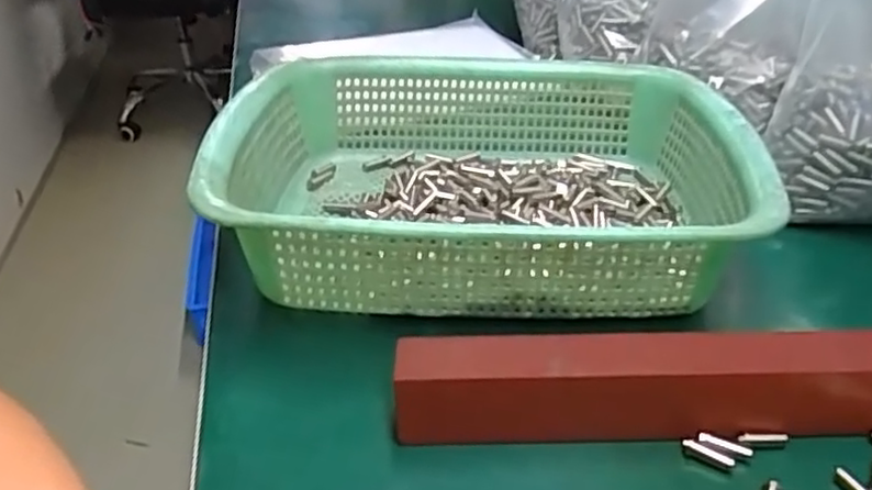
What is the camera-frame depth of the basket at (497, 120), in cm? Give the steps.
Opposite edges: (186, 186), (790, 201)
Actual size across the line of sight ≈ 35.4 cm
Apparent size = sqrt((790 - 186)^2 + (201 - 186)^2) = 604 px
Focal length ≈ 740 px
Distance from the camera = focal length * actual size / apparent size = 740 * 35.4 / 604 = 43.4 cm
